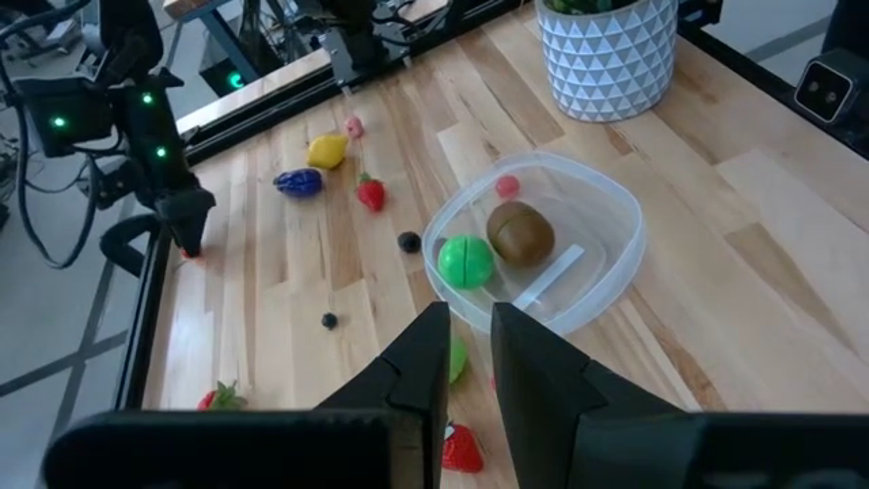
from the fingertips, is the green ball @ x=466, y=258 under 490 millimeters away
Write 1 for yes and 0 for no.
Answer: 1
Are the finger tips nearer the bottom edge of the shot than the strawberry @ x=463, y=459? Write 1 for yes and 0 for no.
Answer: 0
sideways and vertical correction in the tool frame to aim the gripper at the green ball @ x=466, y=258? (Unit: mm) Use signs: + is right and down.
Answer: [13, 81]
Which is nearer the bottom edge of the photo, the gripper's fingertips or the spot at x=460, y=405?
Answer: the spot at x=460, y=405
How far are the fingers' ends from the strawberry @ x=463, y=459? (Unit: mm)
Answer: 243
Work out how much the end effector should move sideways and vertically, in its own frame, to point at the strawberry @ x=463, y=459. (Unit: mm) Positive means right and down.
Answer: [8, 193]
